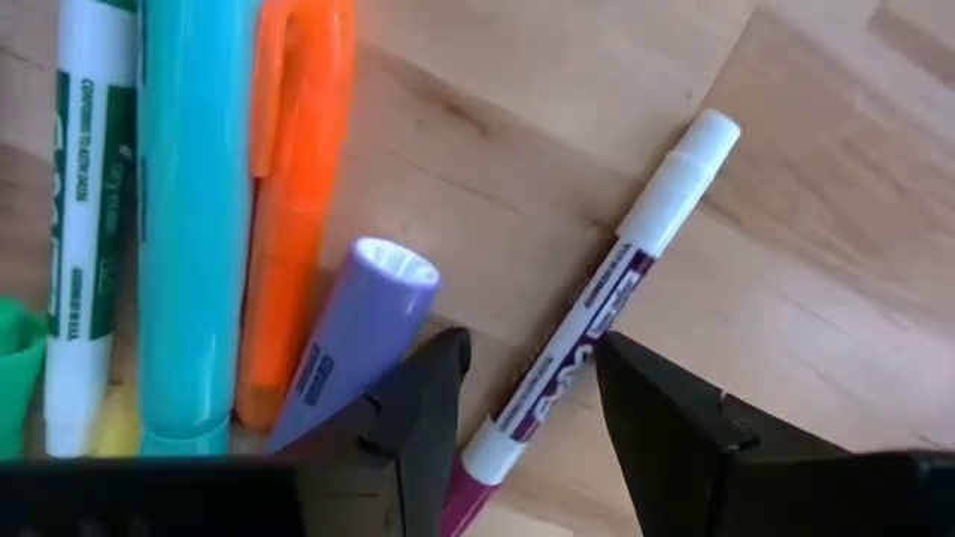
**Distance of the white-and-purple marker at column 579, row 327 from the gripper fingertips?**
2.0 centimeters.

